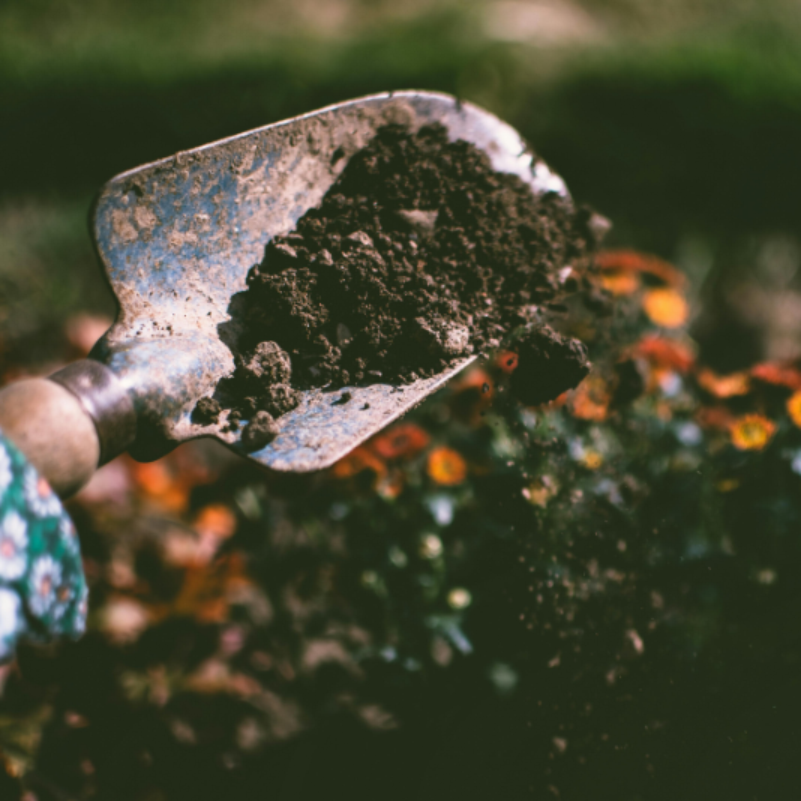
**Please estimate how far the orange flower at (639, 266) lies from the dirt crumb at (546, 365). (in inches) No need to be exact.**
5

**Is distance camera to the orange flower at (639, 266) smaller than 31 inches?**
yep

**Need depth of the dirt crumb at (546, 365) from the camera. (in inches) No need to be exact.**
11

**Point (182, 614) and point (479, 219): distance (inches)? No need to be exact.**
8

**the camera and point (479, 219) more than 7 inches apart?**
yep

**What's the 3D distance point (186, 285) to point (56, 464) (inches)? No need to be exact.**
4

**For point (182, 614) and point (186, 285), which is farther from the camera?**
point (182, 614)

